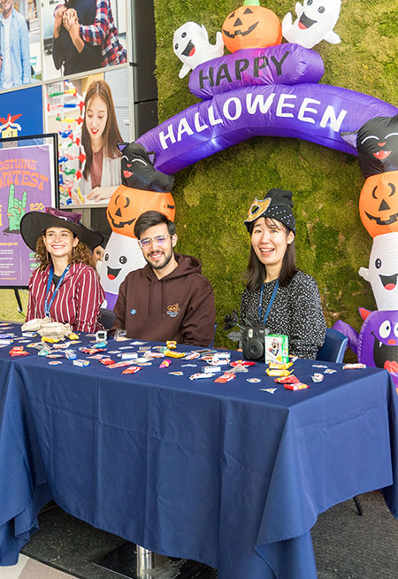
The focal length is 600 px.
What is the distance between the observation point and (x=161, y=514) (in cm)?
176

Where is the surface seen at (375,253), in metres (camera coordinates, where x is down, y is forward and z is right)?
(-0.19, 3.23, 0.95)

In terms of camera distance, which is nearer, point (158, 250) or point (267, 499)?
point (267, 499)

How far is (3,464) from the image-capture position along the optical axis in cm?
206

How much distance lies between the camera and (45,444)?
2.11 meters

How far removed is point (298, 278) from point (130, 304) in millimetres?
938

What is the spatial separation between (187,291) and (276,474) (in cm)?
159

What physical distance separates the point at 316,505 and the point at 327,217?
2526mm

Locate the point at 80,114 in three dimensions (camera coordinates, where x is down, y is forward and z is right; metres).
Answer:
(-1.54, 5.29, -1.05)

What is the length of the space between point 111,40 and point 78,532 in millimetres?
3985

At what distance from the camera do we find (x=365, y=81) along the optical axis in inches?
143

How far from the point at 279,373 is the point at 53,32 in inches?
182

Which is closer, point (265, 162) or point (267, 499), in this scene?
point (267, 499)

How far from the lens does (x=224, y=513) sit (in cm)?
162

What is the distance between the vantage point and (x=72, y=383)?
2.00 metres

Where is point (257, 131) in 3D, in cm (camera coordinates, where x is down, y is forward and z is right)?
(-97, 368, 36)

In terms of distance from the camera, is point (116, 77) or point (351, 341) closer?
point (351, 341)

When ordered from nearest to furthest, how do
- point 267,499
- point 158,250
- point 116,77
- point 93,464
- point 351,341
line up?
1. point 267,499
2. point 93,464
3. point 158,250
4. point 351,341
5. point 116,77

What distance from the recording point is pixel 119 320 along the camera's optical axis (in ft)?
10.3

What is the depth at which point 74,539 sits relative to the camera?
2.44 m

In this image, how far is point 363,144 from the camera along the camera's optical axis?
3064 mm

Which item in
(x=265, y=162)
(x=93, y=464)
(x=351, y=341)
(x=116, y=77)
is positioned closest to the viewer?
(x=93, y=464)

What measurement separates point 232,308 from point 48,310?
5.02ft
